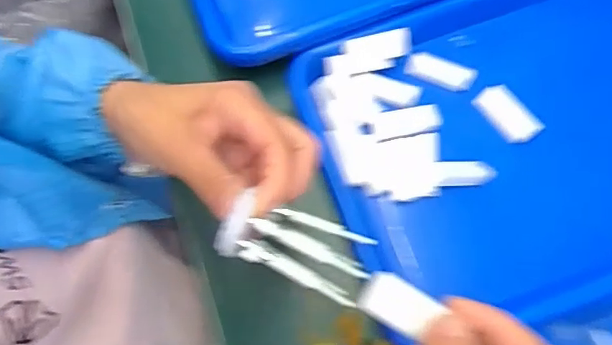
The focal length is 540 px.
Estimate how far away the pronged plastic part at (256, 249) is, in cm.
26.9
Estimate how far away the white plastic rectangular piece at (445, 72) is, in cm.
43.1
